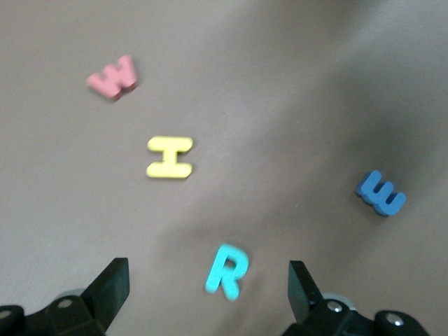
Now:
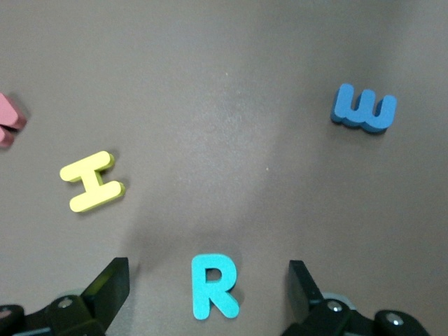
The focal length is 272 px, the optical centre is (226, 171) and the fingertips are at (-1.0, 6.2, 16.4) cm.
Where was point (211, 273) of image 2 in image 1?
[228, 261]
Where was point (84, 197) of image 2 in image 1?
[159, 166]
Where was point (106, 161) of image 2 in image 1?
[188, 147]
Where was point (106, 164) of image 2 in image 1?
[186, 149]
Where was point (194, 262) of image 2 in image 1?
[220, 249]
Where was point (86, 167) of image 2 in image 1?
[171, 145]
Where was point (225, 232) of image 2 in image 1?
[249, 235]
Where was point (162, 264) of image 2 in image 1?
[196, 241]
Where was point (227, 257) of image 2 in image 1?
[244, 254]
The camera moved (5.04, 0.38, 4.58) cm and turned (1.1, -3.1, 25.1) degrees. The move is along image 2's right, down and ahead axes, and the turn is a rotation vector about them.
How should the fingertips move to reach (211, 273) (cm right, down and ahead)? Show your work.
In image 1: (228, 261)
Lens distortion: small
Corrected for the turn = (228, 261) rotated by (-1.1, 3.1, -25.1) degrees = (282, 255)
Shift in x = 282 - 211 = 71 px
Pixels from centre = 282 - 226 = 56 px
Depth = (focal length * move right - pixels from centre * move ahead) / shift = (272 * 5.04 - 56 * 4.58) / 71 = (1370.88 - 256.48) / 71 = 1114.4 / 71 = 15.7 cm
Right of the camera = (x - centre x) * depth / focal length = (211 - 226) * 15.7 / 272 = -0.9 cm
Down from the camera = (y - centre y) * depth / focal length = (273 - 171) * 15.7 / 272 = 5.9 cm
Offset = (right, down, depth) - fingertips = (-0.9, 5.9, 15.7) - (-1.0, 6.2, 16.4) = (0.1, -0.3, -0.7) cm
Is that point where the fingertips would close? yes
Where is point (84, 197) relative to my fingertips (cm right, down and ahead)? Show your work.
In image 1: (159, 166)
Lens distortion: small
Corrected for the turn = (159, 166) rotated by (-1.1, 3.1, -25.1) degrees = (179, 197)
Shift in x = 179 - 84 = 95 px
Pixels from centre = 179 - 226 = -47 px
Depth = (focal length * move right - pixels from centre * move ahead) / shift = (272 * 5.04 - (-47) * 4.58) / 95 = (1370.88 - (-215.26)) / 95 = 1586.14 / 95 = 16.7 cm
Right of the camera = (x - centre x) * depth / focal length = (84 - 226) * 16.7 / 272 = -8.7 cm
Down from the camera = (y - centre y) * depth / focal length = (197 - 171) * 16.7 / 272 = 1.6 cm
Offset = (right, down, depth) - fingertips = (-8.7, 1.6, 16.7) - (-1.0, 6.2, 16.4) = (-7.7, -4.6, 0.3) cm
Is that point where the fingertips would close? no
